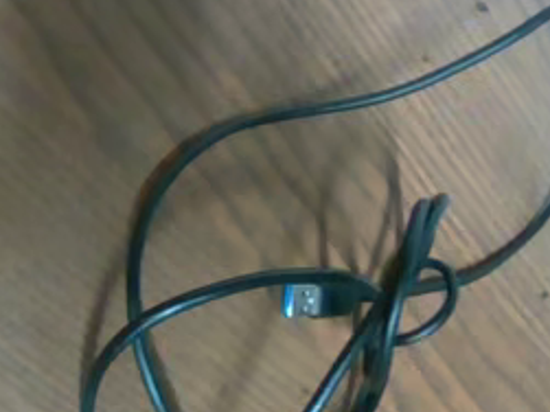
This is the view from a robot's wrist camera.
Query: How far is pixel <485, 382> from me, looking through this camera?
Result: About 0.343 m
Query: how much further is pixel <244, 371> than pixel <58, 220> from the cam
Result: About 0.042 m
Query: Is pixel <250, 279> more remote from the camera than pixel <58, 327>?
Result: Yes
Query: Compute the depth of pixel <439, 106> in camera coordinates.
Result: About 0.323 m
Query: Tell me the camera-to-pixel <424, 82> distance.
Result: About 0.314 m
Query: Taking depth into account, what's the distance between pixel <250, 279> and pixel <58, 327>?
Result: About 0.073 m
